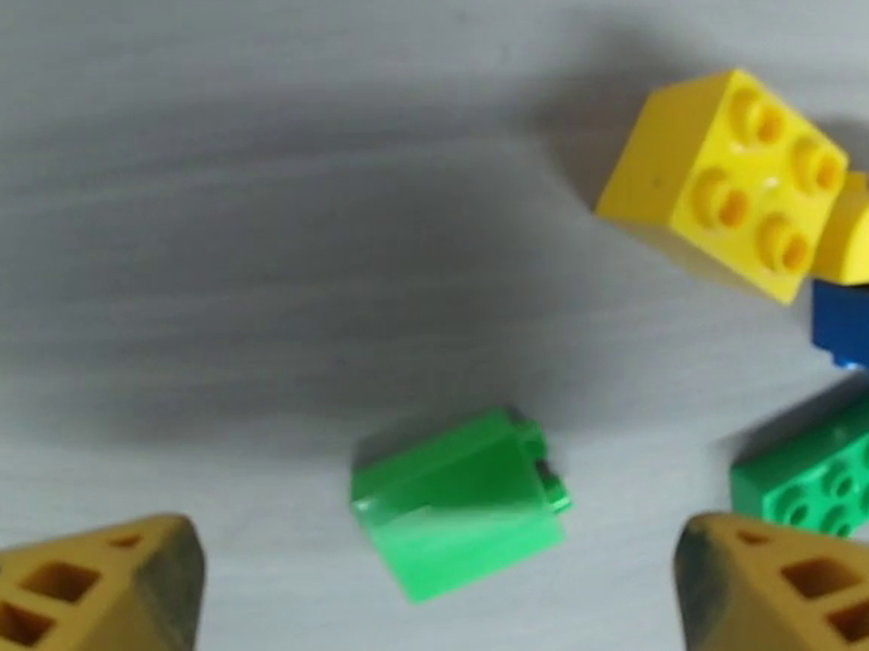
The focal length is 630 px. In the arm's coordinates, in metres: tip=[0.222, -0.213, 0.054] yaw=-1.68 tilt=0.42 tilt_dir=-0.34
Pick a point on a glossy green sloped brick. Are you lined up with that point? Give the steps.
Glossy green sloped brick: pixel (457, 522)
Spot straight below the gripper: (422, 482)
Error right in the image ≈ 0.007 m
Error up in the image ≈ -0.010 m
Image right, in the arm's axes = (cos(yaw), sin(yaw)) = (cos(-1.68), sin(-1.68)) = (-0.109, -0.994)
Image up, in the arm's axes = (-sin(yaw), cos(yaw)) = (0.994, -0.109)
Move = error right × image right + error up × image up = 0.007 × (-0.109, -0.994) + (-0.010) × (0.994, -0.109) = (-0.011, -0.006) m
Target = tip + move = (0.222, -0.213) + (-0.011, -0.006) = (0.211, -0.219) m
Distance to move = √((-0.011)² + (-0.006)²) = 0.013 m
Lined up (within 0.02 m)? 0.013 < 0.02, so yes
